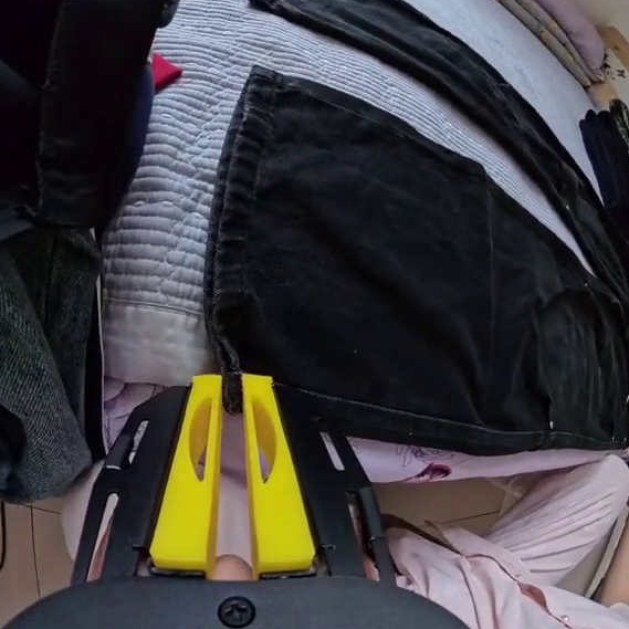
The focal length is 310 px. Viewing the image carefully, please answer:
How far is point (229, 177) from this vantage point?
0.21 m

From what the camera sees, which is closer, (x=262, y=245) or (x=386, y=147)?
(x=262, y=245)

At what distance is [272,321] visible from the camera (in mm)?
206

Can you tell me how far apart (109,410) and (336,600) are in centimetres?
19.9

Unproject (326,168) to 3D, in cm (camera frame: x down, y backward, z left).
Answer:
(-12.1, -25.2, -1.4)

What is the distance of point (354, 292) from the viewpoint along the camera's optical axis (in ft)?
0.79

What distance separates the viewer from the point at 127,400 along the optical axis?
0.18m

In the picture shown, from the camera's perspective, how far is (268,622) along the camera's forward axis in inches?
1.39

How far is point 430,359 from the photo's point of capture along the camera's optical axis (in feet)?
0.87

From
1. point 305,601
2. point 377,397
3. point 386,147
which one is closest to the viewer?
point 305,601

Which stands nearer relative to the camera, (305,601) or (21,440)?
(305,601)

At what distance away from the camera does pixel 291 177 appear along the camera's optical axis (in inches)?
9.27

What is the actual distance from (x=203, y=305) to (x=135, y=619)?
0.17 metres

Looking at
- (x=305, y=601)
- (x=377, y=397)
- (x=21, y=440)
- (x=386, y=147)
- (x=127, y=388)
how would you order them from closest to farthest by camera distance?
(x=305, y=601)
(x=21, y=440)
(x=127, y=388)
(x=377, y=397)
(x=386, y=147)

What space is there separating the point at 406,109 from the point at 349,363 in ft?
1.03

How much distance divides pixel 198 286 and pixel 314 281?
8.1 centimetres

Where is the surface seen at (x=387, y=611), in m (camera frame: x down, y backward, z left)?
(0.053, -0.040, -0.017)

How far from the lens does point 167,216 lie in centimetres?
19.6

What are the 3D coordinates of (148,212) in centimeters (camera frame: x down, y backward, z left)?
(-7.5, -19.2, 11.0)

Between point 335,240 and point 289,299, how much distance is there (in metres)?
0.06

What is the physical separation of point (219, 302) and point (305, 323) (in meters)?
0.06

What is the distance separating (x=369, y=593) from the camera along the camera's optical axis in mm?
44

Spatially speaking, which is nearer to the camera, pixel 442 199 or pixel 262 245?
pixel 262 245
